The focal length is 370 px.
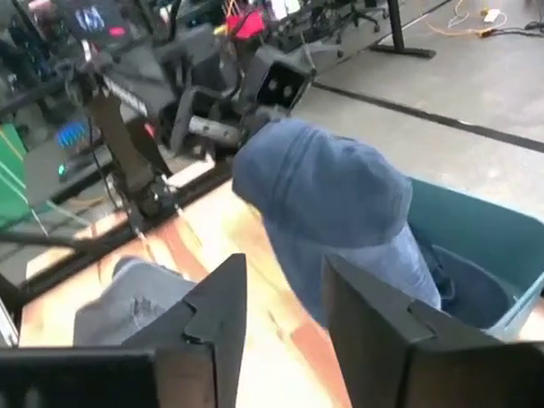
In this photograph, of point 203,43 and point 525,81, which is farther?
point 525,81

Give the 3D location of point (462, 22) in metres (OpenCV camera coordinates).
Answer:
(1.746, -1.671, 3.433)

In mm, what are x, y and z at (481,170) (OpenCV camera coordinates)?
(1061, -170, 1912)

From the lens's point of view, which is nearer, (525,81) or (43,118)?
(525,81)

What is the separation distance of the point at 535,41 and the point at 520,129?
1.152 m

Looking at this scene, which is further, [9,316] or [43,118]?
[43,118]

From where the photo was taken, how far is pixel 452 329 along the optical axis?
63 mm

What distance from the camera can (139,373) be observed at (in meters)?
0.034

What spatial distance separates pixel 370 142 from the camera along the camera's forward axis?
2443 mm

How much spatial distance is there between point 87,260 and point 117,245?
0.075 metres

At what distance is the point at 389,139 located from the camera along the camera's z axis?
2.393 m

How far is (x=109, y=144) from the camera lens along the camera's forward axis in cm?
67.7

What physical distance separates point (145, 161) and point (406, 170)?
1.670 meters

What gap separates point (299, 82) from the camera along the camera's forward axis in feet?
1.150

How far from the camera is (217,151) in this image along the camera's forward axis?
0.322 meters

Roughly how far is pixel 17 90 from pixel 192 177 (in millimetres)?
3314

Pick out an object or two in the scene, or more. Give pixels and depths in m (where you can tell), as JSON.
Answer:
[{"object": "teal bin", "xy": [498, 243], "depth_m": 0.464}, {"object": "blue hat", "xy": [322, 197]}]

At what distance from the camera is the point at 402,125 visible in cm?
247.0
